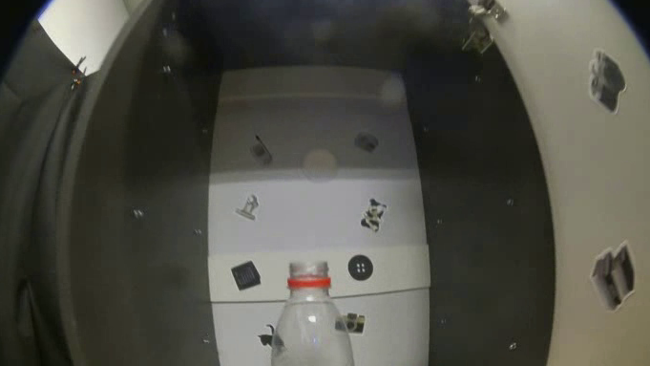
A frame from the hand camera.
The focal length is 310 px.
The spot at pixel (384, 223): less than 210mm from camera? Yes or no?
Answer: no
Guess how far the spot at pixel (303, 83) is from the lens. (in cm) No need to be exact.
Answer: 55cm
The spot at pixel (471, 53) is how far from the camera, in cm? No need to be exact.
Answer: 31cm
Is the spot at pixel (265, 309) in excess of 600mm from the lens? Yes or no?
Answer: no
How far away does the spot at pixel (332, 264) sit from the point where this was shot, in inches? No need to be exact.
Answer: 18in
